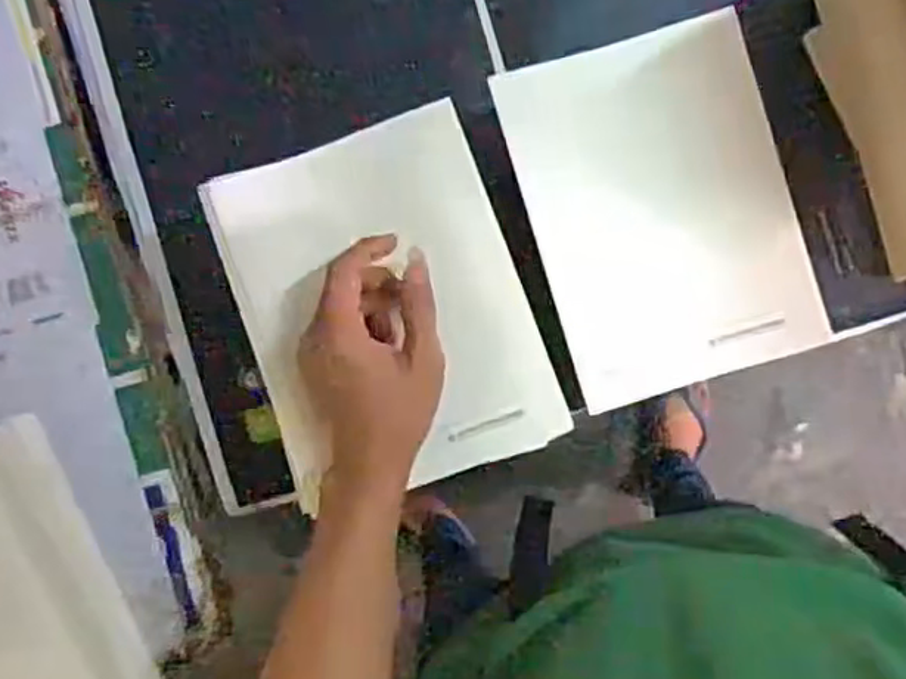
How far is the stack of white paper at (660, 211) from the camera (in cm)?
54.5
